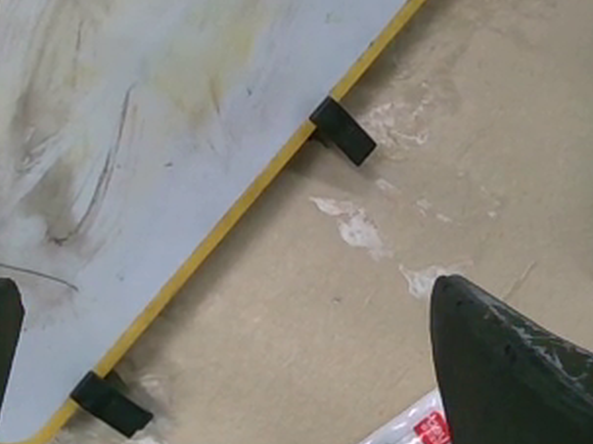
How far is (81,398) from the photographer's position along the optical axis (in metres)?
0.298

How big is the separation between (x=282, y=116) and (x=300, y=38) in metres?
0.034

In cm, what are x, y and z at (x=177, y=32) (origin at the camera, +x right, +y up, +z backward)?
(-4.8, 7.6, -29.7)

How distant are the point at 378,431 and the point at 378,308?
5.0 cm

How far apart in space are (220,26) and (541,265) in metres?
0.169

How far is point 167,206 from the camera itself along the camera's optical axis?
0.309 metres

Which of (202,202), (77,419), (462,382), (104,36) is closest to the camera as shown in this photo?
(462,382)

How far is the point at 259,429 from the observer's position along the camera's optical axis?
1.075 feet

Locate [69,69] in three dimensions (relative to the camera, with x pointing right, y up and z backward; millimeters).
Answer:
(-87, 58, -285)

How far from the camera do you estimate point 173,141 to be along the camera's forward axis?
0.305 m

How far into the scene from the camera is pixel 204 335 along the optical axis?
0.338 m

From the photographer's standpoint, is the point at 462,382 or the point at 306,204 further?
the point at 306,204

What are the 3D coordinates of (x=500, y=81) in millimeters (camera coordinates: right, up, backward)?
(93, 65, -349)

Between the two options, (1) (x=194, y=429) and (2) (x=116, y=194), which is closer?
(2) (x=116, y=194)

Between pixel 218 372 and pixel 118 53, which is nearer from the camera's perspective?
pixel 118 53

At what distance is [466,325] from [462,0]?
26.7 cm

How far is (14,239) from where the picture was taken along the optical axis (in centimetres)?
28.9

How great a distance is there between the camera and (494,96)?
13.67 inches

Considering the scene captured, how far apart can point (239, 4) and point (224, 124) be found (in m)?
0.049

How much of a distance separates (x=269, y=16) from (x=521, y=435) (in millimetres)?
240

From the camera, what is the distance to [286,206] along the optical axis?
34.6 cm

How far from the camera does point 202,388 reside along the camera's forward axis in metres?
0.333

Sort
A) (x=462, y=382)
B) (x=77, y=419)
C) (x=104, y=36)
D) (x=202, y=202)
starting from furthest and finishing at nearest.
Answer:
(x=77, y=419)
(x=202, y=202)
(x=104, y=36)
(x=462, y=382)
